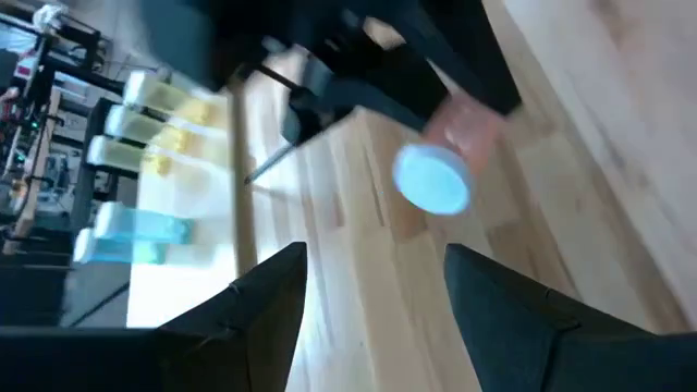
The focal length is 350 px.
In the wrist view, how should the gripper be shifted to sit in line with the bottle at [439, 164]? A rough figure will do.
Right 0.02 meters; up 0.03 meters
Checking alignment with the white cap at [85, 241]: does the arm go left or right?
Left
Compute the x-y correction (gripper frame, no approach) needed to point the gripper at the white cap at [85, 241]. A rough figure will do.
Left 0.22 meters; down 0.07 meters
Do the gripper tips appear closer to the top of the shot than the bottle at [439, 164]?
No
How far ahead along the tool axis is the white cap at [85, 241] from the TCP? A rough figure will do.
0.15 meters
